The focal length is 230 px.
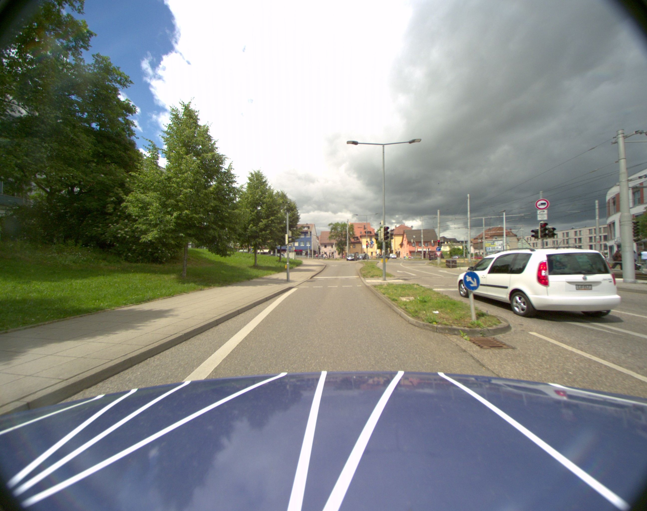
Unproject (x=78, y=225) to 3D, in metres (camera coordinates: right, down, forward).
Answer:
(-16.70, -2.19, 15.40)

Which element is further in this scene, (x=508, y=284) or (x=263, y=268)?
(x=263, y=268)

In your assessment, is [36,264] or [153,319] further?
[36,264]

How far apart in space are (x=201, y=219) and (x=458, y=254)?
3426 inches

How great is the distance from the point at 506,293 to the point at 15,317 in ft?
38.0

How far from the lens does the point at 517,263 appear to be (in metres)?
5.74

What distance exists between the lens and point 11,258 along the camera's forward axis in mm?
10631

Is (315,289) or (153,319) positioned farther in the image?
(315,289)

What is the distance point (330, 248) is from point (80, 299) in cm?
6439

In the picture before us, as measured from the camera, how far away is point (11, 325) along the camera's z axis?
15.5ft

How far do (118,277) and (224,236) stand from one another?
5.30 metres

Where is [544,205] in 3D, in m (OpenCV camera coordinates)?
(11.84, -2.84, 12.28)

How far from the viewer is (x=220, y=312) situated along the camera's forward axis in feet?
21.3

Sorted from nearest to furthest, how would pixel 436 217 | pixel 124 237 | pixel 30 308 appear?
pixel 30 308 → pixel 124 237 → pixel 436 217

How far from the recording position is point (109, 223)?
1442cm

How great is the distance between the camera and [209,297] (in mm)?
8772

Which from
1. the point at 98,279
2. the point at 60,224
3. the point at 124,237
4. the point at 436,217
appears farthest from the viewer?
the point at 436,217

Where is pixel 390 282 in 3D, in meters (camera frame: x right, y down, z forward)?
(4.16, 1.58, 14.42)

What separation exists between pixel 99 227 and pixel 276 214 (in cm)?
1167

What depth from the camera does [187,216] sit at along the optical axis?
1008 cm

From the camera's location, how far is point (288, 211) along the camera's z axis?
29315 millimetres

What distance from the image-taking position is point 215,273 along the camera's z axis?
15305 millimetres

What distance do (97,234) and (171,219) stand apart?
9280 millimetres
